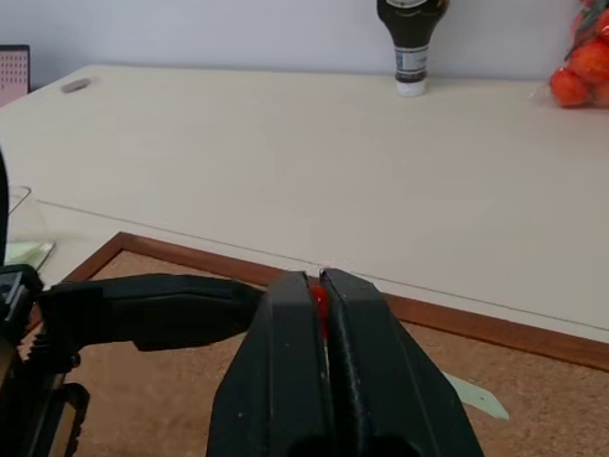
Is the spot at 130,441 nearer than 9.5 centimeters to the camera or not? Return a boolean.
false
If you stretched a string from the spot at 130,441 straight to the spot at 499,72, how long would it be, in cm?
57.2 centimeters
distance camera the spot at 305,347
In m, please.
0.069 meters
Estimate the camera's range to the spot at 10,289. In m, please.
0.139 meters
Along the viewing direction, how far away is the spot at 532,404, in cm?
23.7 centimeters
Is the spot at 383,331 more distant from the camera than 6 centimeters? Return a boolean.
true
